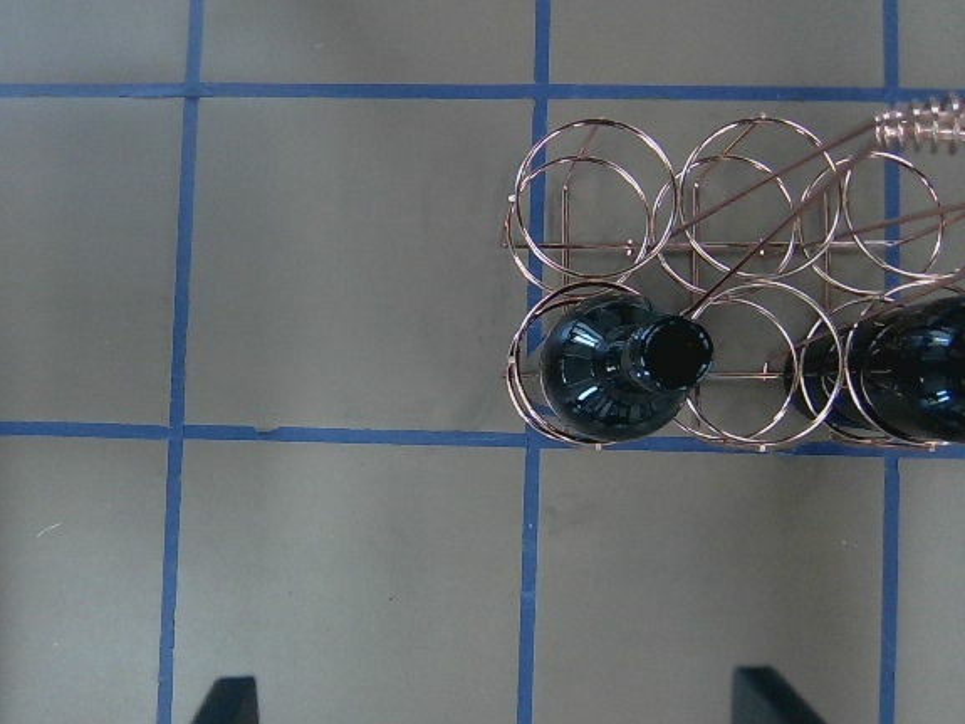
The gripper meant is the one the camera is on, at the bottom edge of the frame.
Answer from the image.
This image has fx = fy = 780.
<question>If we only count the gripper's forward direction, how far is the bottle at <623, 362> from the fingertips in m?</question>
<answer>0.139 meters</answer>
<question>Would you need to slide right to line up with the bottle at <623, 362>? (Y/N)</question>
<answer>Y</answer>
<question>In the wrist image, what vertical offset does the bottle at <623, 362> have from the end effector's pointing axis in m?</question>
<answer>Up by 0.062 meters</answer>
